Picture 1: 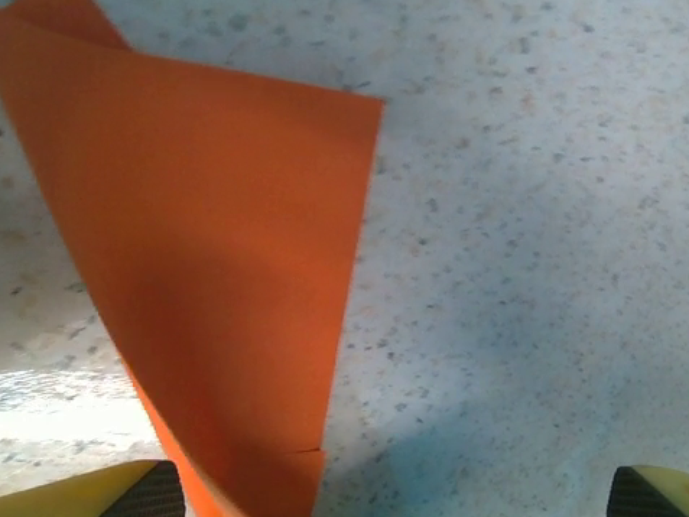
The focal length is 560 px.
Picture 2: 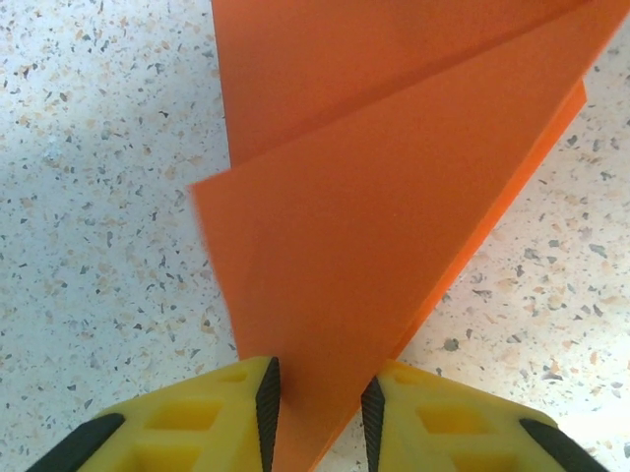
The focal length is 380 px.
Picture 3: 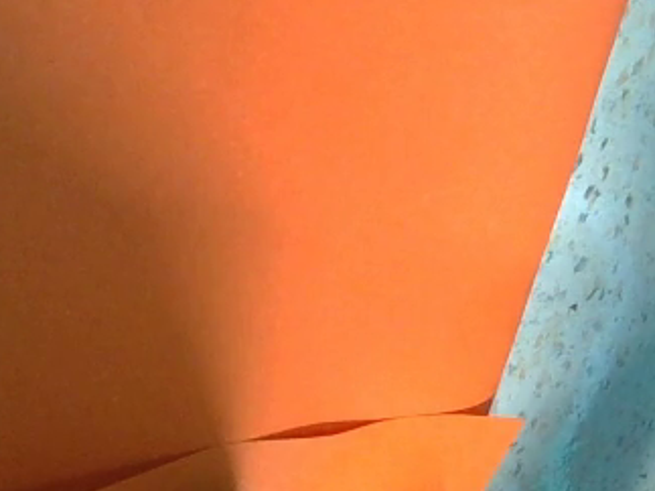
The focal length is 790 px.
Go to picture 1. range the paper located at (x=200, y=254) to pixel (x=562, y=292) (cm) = 14
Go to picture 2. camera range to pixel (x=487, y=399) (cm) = 7
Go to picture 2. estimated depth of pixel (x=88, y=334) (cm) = 12
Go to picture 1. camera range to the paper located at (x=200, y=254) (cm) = 12
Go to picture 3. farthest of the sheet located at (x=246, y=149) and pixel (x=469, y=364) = pixel (x=469, y=364)
